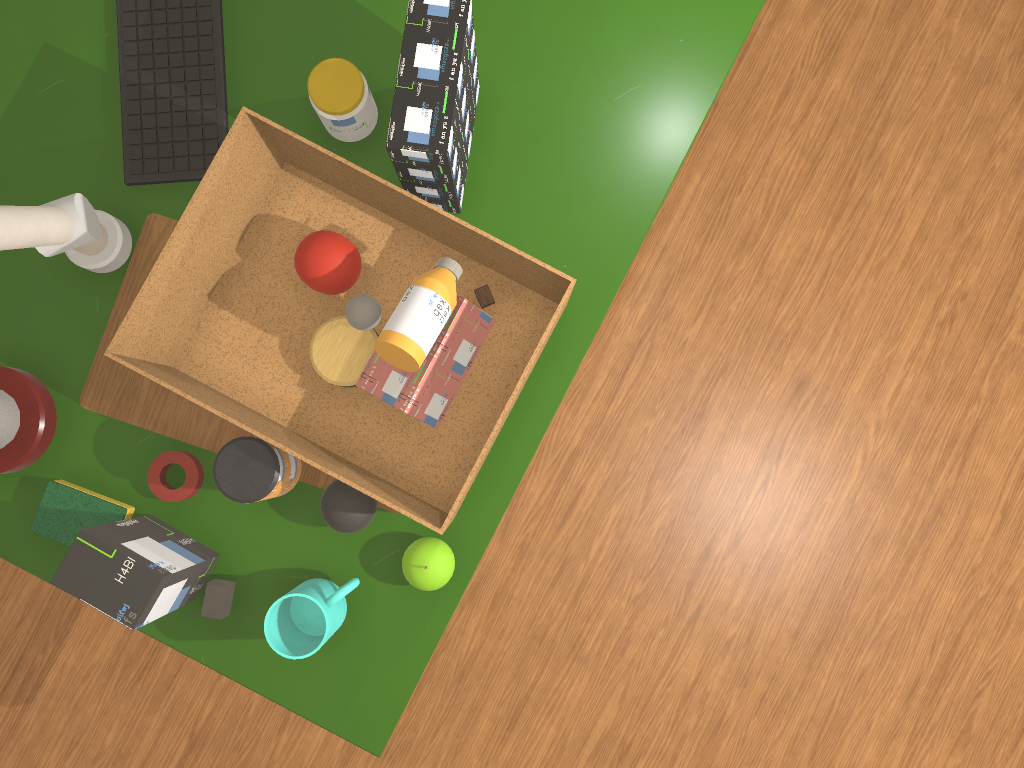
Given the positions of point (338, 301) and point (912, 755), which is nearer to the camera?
point (338, 301)

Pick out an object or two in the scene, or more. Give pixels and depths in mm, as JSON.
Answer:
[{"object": "box", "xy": [135, 569], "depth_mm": 892}, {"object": "mug", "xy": [305, 619], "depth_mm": 1056}]

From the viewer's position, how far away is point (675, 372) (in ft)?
5.710

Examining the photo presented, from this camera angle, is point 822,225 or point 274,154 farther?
point 822,225

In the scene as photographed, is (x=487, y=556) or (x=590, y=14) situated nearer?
(x=590, y=14)

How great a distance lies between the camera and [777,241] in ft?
5.767

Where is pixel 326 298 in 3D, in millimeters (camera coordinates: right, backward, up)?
(-230, -1081, 106)

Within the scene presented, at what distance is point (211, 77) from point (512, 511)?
3.195 ft

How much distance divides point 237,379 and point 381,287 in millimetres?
210

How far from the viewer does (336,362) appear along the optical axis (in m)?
1.040

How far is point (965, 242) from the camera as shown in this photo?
1758 mm

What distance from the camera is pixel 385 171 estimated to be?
3.596ft

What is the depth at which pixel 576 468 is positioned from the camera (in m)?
1.728

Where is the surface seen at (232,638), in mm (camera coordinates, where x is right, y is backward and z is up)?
(-340, -1058, -309)

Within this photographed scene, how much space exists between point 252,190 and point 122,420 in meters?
0.326

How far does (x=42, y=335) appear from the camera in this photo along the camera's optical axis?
108.2 cm

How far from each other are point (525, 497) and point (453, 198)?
2.734 ft

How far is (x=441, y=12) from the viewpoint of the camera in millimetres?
881
